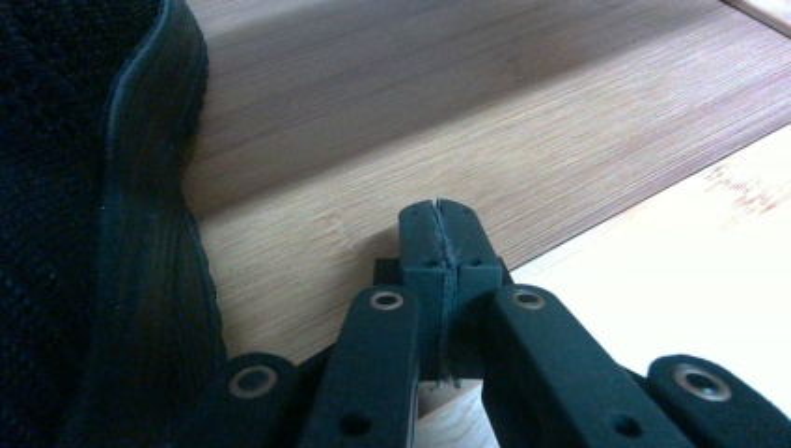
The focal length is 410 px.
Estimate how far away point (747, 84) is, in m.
0.153
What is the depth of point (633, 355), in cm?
10.1
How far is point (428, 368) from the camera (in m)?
0.081
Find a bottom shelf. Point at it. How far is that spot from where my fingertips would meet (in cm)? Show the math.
Where the fingertips would meet: pixel (430, 251), depth ≈ 11.4 cm
Bottom shelf: pixel (467, 120), depth ≈ 14.7 cm
Forward = object depth - fingertip depth = 14.7 - 11.4 = 3.3 cm
Right of the fingertips ≈ 1.6 cm
Down from the fingertips ≈ -4.5 cm
Distance = √(forward² + right² + down²) = √(3.3² + 1.6² + (-4.5)²) = 5.8 cm
